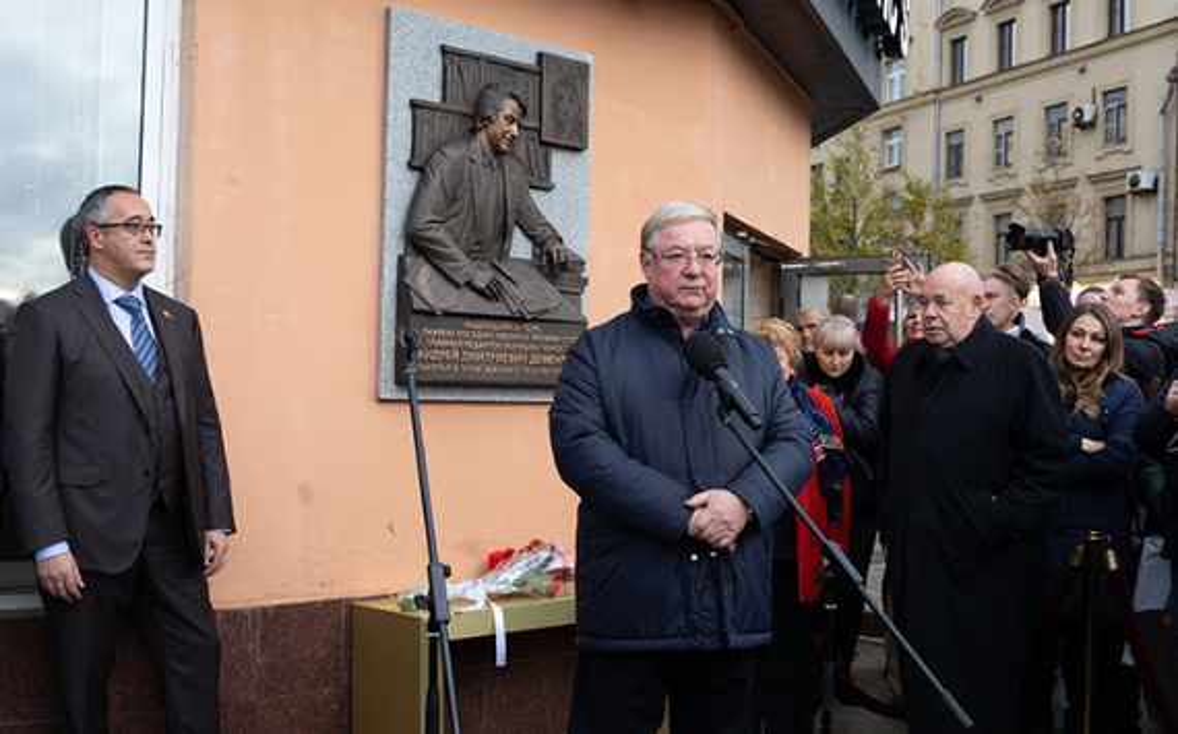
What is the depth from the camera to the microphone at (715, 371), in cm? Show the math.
Edge pixels: (700, 330), (752, 429)
Actual span across the line of sight ~ 28.8 cm
Apparent span = sqrt((752 - 700)**2 + (429 - 330)**2) = 112 px
Focal length ~ 1050 px
Distance from the camera = focal length * actual span / apparent span = 1050 * 28.8 / 112 = 270.0 cm
